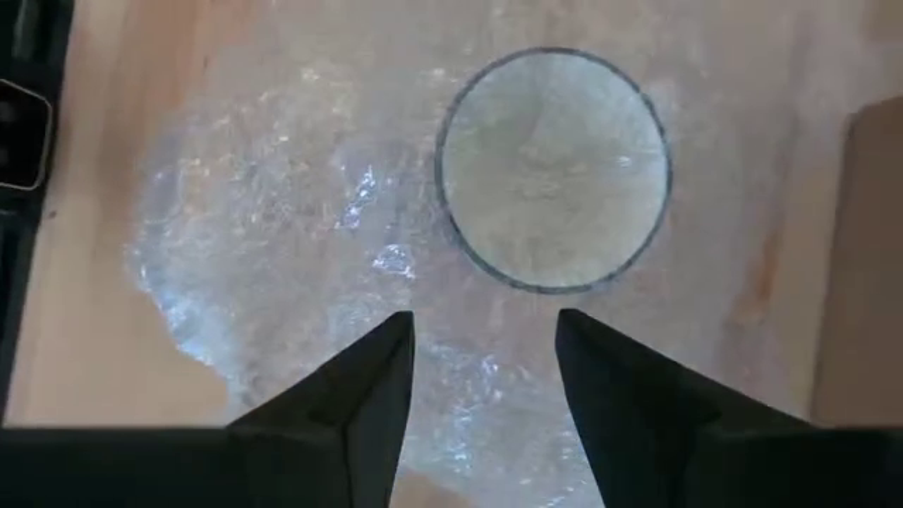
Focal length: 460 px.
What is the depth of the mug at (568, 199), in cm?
27.0
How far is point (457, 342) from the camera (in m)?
0.26
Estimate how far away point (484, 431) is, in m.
0.26
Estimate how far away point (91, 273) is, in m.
0.22
